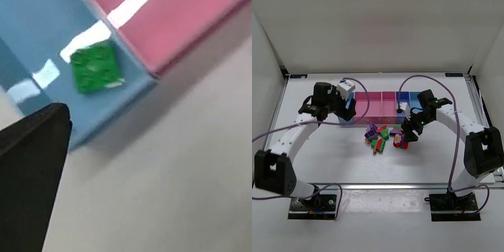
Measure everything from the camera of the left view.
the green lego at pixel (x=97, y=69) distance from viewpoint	30.6 centimeters
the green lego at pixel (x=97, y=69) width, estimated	3.4 centimeters
